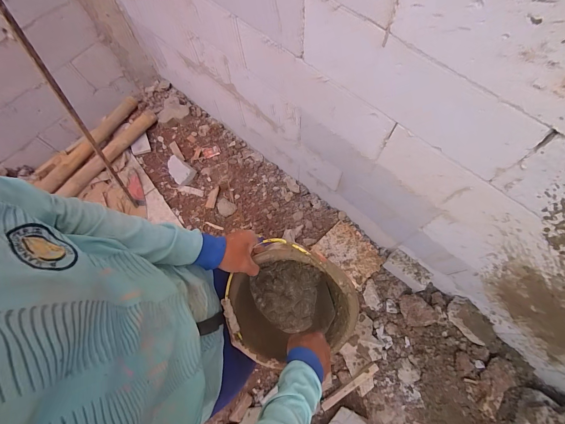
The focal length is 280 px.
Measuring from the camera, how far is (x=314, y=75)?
80.9cm

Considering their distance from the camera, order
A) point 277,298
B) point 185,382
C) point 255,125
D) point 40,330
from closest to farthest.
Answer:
point 40,330
point 185,382
point 277,298
point 255,125

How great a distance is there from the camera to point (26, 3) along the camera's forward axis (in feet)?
3.861

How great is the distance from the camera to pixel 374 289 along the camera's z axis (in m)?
1.267

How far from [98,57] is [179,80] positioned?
0.373 metres

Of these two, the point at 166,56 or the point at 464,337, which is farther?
the point at 166,56

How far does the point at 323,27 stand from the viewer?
2.214 ft

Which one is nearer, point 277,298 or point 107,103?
point 277,298

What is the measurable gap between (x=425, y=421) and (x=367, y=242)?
748mm

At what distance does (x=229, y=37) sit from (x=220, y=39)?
0.201ft

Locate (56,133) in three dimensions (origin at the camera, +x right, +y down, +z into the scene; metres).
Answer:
(-1.153, -0.396, 1.524)

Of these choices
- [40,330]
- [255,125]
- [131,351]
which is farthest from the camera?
[255,125]

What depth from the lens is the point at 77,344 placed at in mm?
212

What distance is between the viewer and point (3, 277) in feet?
0.634

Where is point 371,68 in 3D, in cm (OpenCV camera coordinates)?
(21.2, -33.7, 66.7)

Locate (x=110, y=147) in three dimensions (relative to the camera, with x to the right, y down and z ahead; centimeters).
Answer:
(-89.3, -33.5, 153.7)

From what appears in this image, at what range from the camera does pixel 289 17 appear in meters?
0.727

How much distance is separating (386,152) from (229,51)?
0.669m

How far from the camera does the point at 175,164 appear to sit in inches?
60.62

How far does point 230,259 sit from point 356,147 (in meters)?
0.612

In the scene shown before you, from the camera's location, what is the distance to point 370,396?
111.1 cm

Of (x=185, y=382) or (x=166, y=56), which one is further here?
(x=166, y=56)

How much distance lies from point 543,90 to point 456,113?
15.1cm
